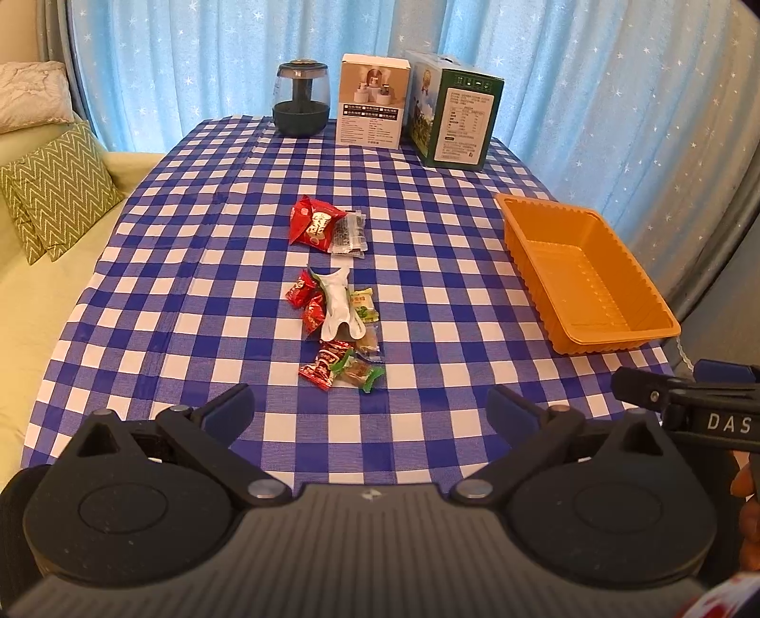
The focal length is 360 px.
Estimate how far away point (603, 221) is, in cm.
48.9
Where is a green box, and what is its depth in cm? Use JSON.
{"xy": [452, 101], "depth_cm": 55.6}
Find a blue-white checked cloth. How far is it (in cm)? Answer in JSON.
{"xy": [180, 314], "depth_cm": 35.5}
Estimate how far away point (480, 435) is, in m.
0.302
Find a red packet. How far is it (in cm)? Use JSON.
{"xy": [312, 217], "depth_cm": 44.4}
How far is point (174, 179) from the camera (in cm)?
54.2
